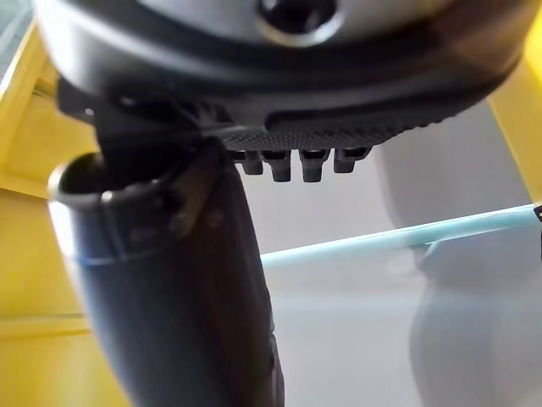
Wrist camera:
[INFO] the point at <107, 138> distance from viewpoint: 65 mm
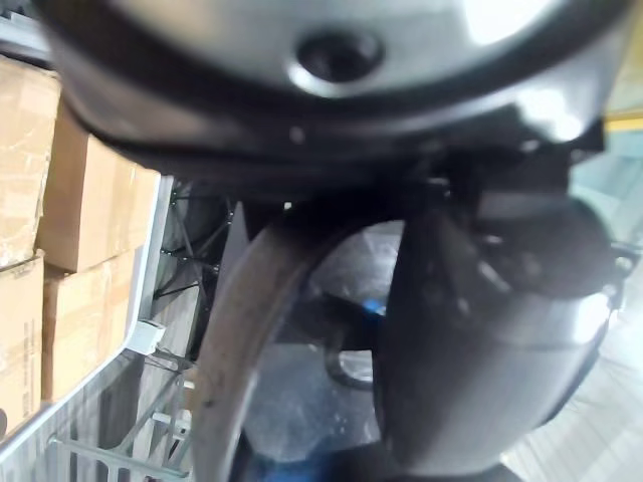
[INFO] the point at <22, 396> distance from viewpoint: 403 mm
